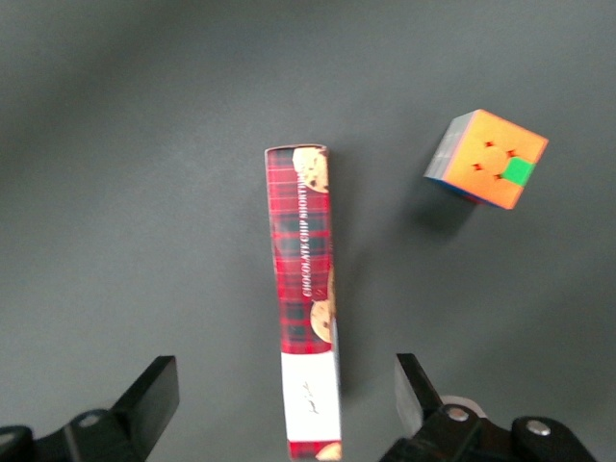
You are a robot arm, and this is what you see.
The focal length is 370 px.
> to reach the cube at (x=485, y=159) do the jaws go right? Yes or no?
Yes.
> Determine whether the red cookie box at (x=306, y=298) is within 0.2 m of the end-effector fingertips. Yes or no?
Yes.
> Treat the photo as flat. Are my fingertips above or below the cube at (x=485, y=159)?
Below.
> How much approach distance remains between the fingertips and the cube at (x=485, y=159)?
12.2 cm.
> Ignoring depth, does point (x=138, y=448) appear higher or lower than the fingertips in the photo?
Lower.
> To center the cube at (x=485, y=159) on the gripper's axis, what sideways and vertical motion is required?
Right by 14.0 cm, up by 8.9 cm.
